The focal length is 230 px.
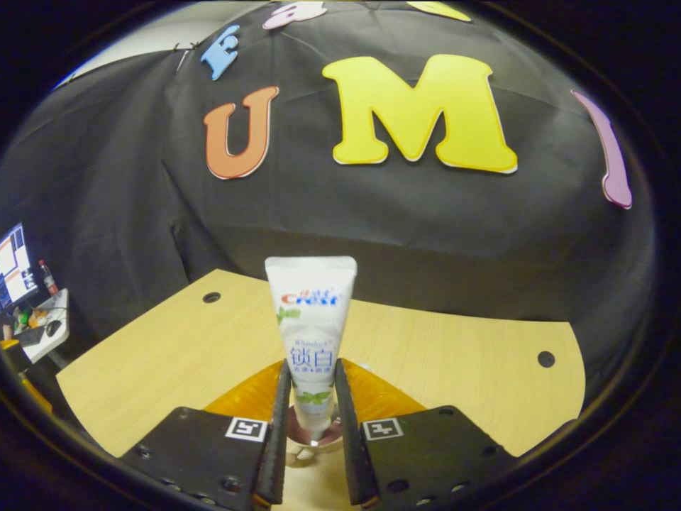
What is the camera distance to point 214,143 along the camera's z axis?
1.716 feet

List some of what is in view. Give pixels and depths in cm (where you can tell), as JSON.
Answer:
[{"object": "toothpaste", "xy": [310, 319], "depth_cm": 9.9}, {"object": "cup", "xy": [314, 446]}]

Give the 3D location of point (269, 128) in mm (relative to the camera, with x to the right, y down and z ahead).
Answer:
(-167, -382, 505)

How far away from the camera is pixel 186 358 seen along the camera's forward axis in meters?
0.359

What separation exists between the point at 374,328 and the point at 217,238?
506 mm

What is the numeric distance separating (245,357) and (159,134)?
808mm

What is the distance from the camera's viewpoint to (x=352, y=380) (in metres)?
0.112

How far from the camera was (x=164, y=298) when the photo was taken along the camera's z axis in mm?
639

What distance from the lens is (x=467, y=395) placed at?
0.269 m

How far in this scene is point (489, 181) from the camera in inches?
14.46

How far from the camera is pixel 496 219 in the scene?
0.390 metres

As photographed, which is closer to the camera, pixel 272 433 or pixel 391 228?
pixel 272 433

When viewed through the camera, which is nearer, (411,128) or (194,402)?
(194,402)

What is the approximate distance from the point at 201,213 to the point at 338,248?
41.2 centimetres

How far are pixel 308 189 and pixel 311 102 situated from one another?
27.1 cm

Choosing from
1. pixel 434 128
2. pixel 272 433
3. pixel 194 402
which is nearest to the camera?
pixel 272 433

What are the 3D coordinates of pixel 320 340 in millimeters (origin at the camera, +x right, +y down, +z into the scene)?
(-9, 45, 103)

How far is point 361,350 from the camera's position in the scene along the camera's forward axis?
39.9 cm
